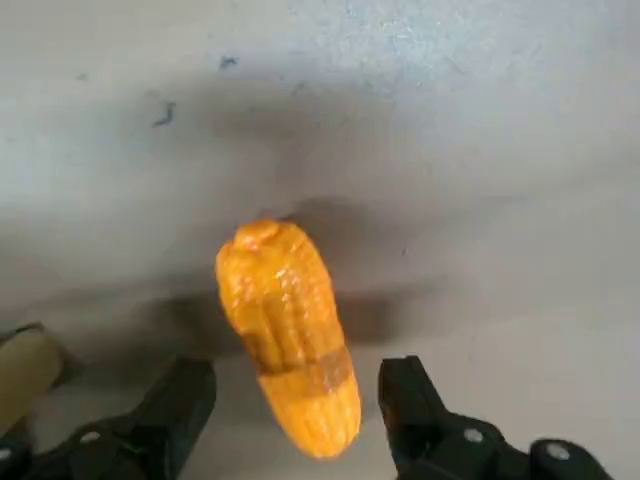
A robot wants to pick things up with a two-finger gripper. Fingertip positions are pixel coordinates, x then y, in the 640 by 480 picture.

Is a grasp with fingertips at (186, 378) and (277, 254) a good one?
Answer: No

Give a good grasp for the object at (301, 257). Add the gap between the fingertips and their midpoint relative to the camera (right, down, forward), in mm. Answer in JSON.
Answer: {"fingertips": [[229, 358], [381, 294]], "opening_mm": 84, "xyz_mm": [-10, 41, 189]}

